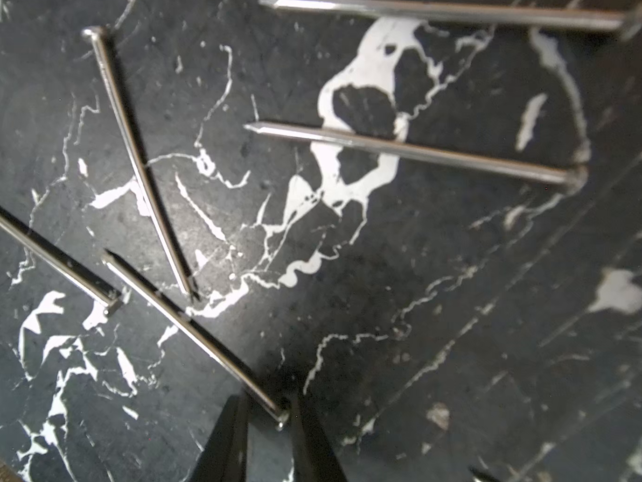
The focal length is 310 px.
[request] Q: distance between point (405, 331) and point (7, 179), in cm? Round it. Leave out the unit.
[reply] 13
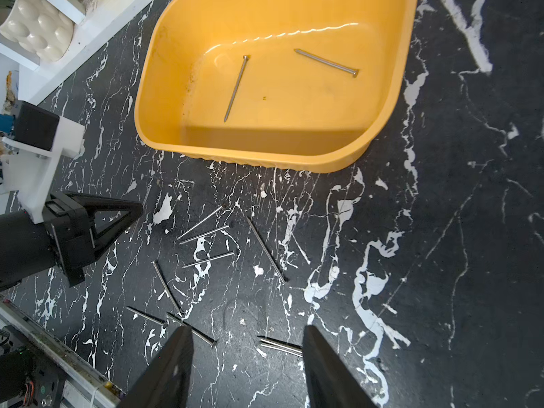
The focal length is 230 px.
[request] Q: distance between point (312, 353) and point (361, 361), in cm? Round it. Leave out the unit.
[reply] 14
